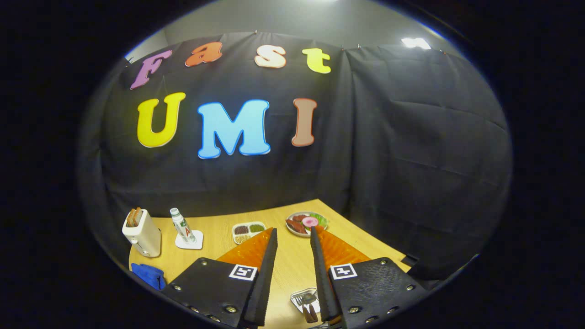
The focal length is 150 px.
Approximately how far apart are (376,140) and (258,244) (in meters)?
0.872

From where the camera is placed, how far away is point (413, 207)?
1.948 ft

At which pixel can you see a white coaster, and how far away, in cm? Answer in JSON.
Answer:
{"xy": [189, 241], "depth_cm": 42.7}

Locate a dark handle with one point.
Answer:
(312,313)

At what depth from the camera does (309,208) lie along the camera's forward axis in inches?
33.26

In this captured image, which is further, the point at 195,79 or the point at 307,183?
the point at 307,183

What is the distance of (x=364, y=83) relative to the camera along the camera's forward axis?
740 mm

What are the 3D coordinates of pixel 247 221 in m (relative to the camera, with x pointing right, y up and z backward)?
(-0.238, -0.287, -0.665)

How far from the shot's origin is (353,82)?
0.805m

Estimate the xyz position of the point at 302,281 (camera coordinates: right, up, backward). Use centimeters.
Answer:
(2.0, -38.9, -33.4)

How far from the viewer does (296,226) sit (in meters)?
0.611

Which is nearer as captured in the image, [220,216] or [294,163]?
[220,216]

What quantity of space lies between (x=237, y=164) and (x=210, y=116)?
30.1cm

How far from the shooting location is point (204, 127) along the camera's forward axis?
0.573 m

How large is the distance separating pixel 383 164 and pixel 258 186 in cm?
70.6

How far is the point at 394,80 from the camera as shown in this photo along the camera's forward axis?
0.568 meters

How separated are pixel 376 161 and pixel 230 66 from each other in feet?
3.322

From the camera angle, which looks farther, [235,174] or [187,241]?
[235,174]

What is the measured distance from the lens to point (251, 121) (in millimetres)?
670
